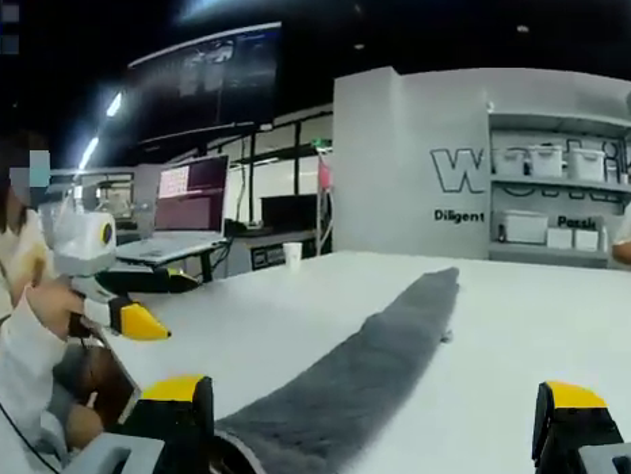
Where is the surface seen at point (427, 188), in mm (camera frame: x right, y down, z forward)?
(1135, -509, 2769)

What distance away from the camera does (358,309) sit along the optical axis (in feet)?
1.918

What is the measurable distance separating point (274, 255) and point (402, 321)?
2.403m

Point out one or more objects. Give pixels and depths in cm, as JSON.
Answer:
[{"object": "towel", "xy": [364, 369], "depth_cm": 30.6}]

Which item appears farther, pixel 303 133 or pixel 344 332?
pixel 303 133

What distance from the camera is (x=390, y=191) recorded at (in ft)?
9.588

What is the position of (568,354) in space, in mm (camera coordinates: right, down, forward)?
(367, 173, 274)

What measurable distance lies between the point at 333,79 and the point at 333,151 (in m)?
0.994

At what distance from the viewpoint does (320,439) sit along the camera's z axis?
190mm

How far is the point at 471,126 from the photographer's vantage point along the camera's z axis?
7.989 ft

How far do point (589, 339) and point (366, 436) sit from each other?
1.396 ft

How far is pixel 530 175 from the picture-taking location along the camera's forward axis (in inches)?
67.76

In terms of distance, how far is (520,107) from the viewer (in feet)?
6.909

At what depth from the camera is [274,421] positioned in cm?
21.6

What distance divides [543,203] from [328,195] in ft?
7.324

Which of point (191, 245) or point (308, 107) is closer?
point (191, 245)

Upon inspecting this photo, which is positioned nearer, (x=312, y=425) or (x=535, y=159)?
(x=312, y=425)

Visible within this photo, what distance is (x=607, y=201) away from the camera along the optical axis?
164.4 cm
